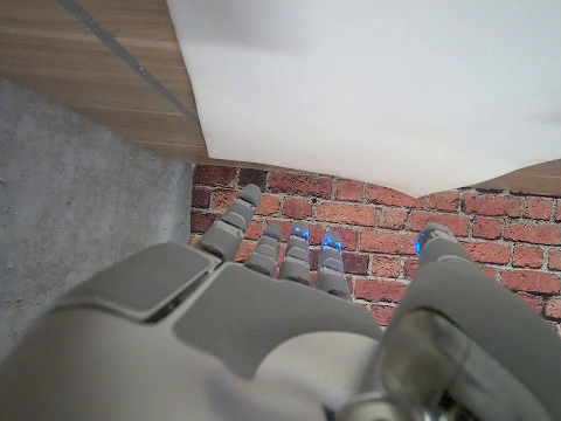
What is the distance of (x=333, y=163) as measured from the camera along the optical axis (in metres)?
0.58

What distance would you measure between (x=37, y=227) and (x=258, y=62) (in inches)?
18.48

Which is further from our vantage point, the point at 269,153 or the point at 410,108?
the point at 269,153

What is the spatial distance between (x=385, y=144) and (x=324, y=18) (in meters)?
0.27

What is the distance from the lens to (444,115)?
1.031 ft

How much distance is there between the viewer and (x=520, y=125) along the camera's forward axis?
0.31 m

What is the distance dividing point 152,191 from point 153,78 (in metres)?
0.46

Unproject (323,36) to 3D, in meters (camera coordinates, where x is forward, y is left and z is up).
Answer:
(0.229, -0.039, 0.141)

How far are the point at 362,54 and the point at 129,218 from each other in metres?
0.66

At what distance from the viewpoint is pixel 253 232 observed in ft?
2.63

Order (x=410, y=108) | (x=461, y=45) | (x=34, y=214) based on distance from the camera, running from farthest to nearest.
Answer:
(x=34, y=214)
(x=410, y=108)
(x=461, y=45)

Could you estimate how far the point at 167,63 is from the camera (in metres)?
0.34

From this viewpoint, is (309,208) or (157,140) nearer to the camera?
(157,140)

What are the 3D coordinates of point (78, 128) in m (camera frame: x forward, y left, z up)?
(0.562, 0.370, 0.142)

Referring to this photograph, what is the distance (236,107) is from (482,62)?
0.29 meters

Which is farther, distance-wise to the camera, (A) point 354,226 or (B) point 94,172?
(A) point 354,226

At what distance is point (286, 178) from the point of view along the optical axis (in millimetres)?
800

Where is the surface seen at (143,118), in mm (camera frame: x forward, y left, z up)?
(525, 243, 153)

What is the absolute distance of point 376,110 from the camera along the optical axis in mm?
333

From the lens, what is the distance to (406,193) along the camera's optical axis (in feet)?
2.41

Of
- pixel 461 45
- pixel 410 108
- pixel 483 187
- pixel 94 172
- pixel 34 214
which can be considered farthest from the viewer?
pixel 483 187

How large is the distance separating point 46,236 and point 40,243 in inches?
0.52

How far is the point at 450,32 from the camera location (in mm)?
194
